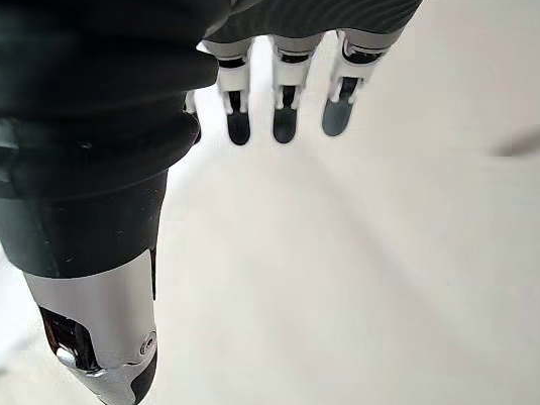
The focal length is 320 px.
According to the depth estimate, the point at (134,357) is 7 centimeters from the camera.
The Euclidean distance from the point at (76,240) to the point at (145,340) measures 3 centimeters.
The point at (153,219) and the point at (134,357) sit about 3 centimeters from each other.
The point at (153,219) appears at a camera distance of 6 centimeters.
